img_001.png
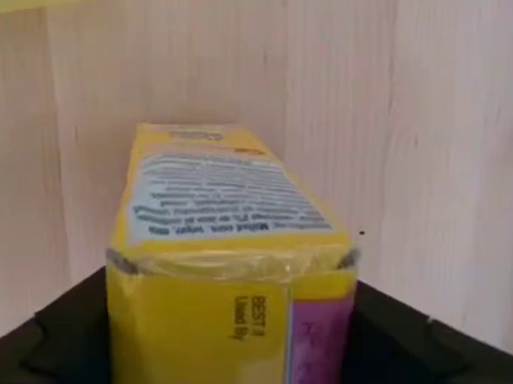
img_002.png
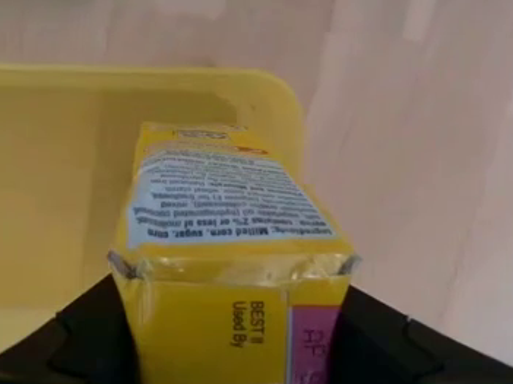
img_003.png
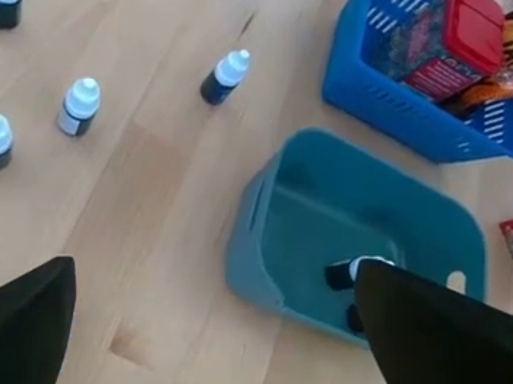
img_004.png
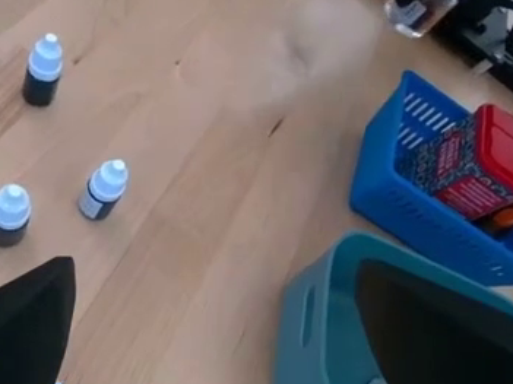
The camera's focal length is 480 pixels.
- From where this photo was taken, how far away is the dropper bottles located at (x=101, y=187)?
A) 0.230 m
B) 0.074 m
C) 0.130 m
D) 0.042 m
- A
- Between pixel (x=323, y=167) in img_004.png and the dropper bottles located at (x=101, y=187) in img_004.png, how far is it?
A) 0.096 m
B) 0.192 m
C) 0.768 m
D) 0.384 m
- B
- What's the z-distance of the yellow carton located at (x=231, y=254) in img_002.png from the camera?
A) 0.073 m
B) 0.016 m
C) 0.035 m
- A
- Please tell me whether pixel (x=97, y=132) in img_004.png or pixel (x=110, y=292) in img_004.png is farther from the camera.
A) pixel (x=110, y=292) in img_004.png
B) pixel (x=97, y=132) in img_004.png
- B
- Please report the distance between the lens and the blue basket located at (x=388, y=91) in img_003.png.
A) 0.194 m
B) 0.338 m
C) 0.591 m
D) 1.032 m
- B
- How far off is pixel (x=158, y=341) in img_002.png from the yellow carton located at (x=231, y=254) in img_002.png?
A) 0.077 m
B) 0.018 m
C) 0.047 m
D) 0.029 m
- B
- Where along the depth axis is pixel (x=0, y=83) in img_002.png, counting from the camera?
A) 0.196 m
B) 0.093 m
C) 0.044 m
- A
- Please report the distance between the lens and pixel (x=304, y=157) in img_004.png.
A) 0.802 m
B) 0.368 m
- B
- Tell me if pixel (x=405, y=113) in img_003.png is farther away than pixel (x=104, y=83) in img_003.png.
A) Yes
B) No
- A
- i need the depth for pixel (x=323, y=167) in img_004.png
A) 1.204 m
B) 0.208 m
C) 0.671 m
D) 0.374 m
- D
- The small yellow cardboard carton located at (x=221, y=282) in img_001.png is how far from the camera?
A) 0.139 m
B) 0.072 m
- B
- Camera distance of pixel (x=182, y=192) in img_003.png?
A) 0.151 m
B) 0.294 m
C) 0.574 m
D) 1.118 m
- B
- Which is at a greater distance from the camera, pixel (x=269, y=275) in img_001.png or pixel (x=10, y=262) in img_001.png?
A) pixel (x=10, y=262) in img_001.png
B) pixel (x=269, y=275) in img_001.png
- A
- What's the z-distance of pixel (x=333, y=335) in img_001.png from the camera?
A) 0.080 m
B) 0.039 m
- A
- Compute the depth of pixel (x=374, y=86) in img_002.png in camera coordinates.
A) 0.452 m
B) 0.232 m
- B
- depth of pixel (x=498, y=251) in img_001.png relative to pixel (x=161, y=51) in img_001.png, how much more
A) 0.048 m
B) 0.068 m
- B
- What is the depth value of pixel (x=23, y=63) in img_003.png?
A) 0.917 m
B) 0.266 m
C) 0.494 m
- B
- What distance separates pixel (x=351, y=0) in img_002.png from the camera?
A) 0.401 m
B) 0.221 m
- B
